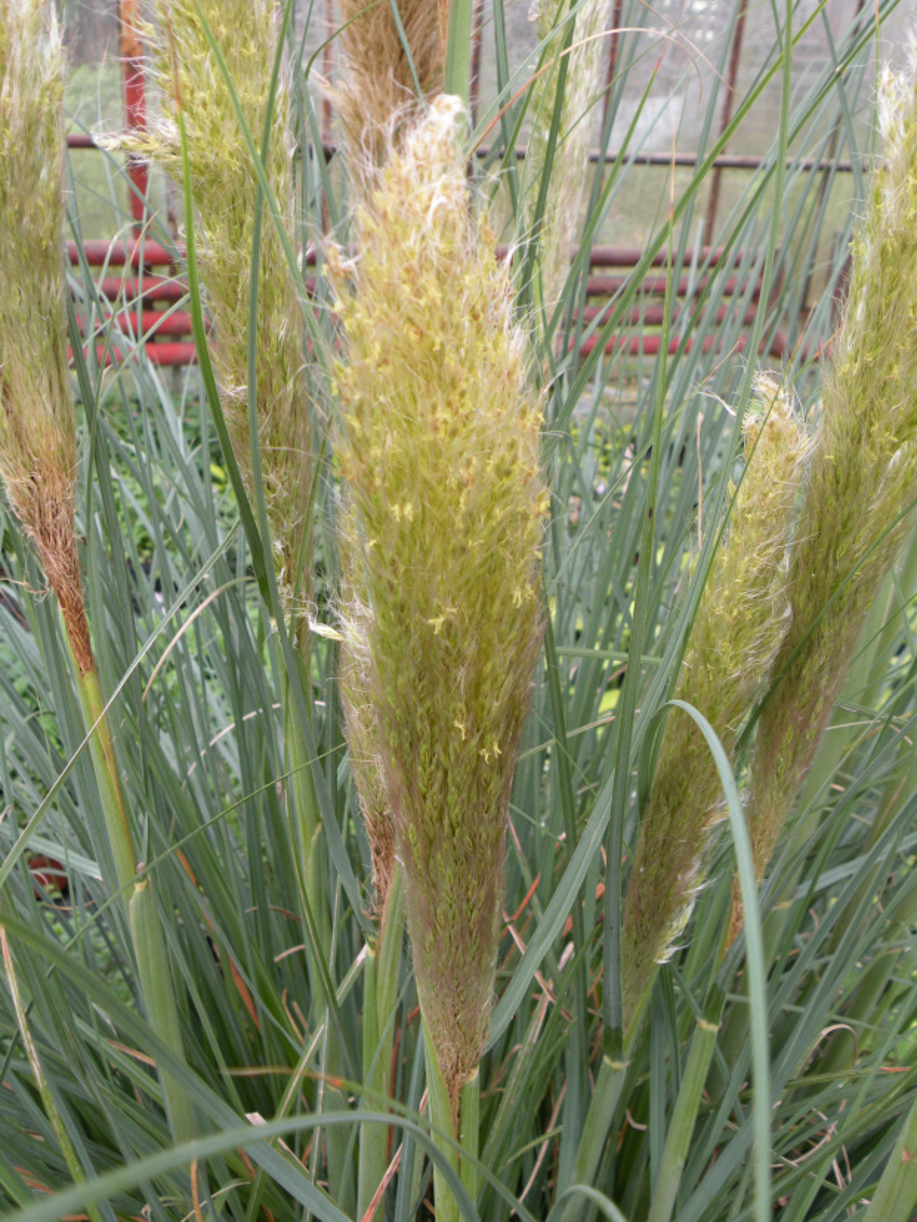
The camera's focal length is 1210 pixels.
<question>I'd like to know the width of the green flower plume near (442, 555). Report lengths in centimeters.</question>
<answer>7.6 cm</answer>
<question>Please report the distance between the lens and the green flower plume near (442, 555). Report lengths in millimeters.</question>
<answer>468 mm</answer>
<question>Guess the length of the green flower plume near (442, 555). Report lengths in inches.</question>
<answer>15.4 in</answer>
